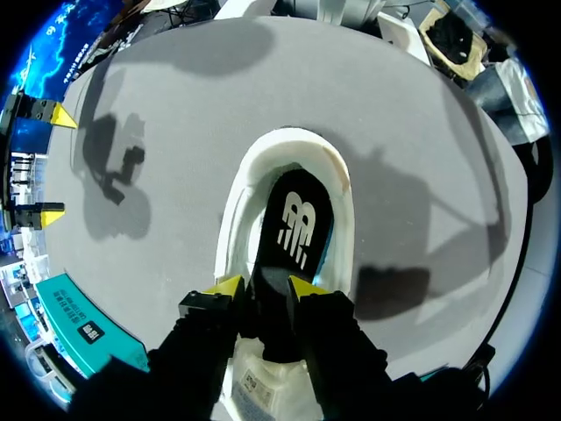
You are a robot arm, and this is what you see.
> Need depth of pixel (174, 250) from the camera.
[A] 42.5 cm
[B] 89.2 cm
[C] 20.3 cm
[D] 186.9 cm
C
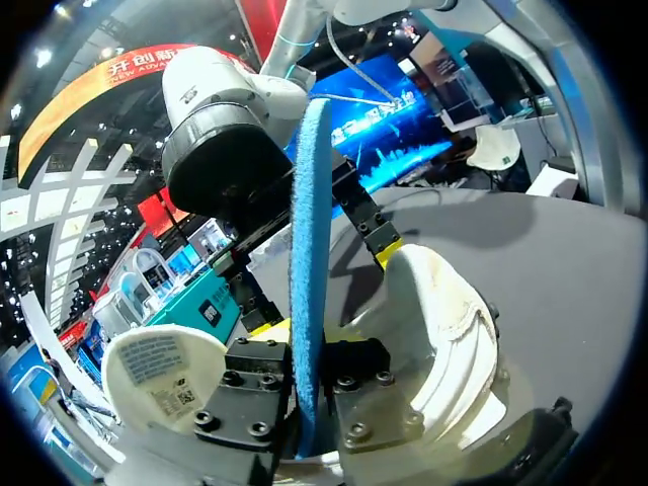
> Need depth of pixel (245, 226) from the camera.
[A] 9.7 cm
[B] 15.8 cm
B
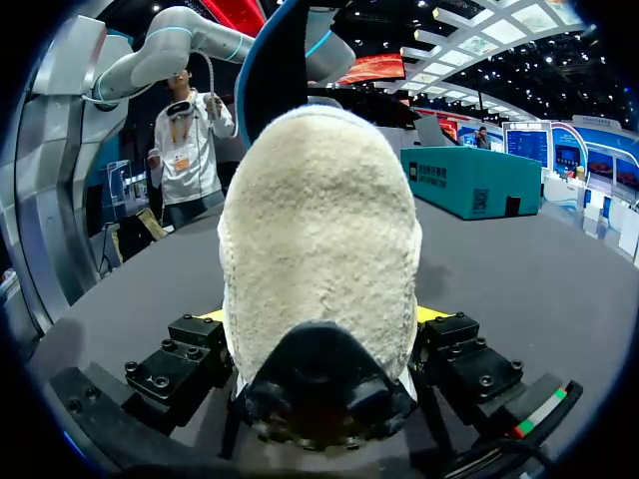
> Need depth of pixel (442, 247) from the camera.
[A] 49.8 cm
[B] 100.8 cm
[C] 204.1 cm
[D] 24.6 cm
D
